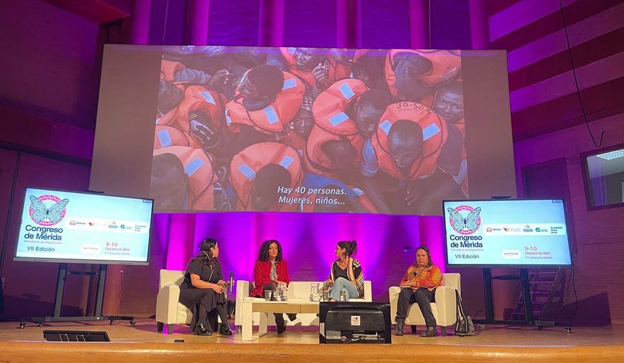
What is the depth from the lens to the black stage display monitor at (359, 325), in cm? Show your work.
Edge pixels: (319, 323), (391, 323)
True span parallel to the image plane ≈ 36.2 cm
Span in the image = 391 − 319 = 72 px
Focal length ≈ 470 px
Depth = focal length × true span / span in the image = 470 × 36.2 / 72 = 236.3 cm
